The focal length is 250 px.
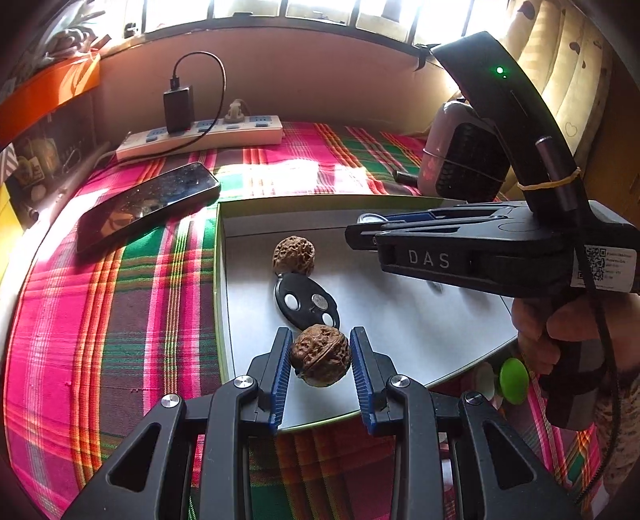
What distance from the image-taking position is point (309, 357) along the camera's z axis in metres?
0.105

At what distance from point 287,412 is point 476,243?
0.116 meters

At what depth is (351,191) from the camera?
0.826 ft

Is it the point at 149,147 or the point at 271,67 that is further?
the point at 271,67

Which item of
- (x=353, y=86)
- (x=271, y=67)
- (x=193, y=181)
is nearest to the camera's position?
(x=193, y=181)

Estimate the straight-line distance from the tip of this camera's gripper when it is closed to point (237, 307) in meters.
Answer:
0.055

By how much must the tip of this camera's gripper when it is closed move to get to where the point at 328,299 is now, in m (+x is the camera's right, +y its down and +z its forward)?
(0.005, -0.019, 0.010)

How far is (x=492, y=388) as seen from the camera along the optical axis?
0.110m

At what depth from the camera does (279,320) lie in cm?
14.7

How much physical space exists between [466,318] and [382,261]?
0.112 m

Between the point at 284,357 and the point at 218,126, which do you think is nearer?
the point at 284,357

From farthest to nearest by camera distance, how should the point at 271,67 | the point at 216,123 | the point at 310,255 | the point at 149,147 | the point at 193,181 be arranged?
the point at 271,67 > the point at 216,123 > the point at 149,147 > the point at 193,181 > the point at 310,255

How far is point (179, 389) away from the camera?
110mm

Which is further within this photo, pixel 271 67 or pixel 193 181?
pixel 271 67

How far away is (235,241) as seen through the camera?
179 mm

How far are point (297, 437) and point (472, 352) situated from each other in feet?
0.444

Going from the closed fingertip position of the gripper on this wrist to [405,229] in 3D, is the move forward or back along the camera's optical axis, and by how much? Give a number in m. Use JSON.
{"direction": "back", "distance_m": 0.023}

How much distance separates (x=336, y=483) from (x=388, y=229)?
0.139 meters

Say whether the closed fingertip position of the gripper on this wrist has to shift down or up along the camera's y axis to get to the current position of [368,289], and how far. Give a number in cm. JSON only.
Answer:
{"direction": "up", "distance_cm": 2.2}

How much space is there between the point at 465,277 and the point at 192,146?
0.344 m

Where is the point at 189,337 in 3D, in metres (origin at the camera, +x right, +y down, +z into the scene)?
(-0.078, 0.040, 0.131)

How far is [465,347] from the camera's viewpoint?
0.153 metres

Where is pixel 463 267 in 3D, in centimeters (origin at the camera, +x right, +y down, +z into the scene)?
(4.8, -0.1, 7.3)

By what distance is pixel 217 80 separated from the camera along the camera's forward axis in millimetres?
326

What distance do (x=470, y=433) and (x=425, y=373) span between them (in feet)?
0.309

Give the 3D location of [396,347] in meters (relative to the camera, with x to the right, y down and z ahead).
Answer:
(0.049, 0.048, 0.147)

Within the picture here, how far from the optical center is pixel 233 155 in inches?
10.82
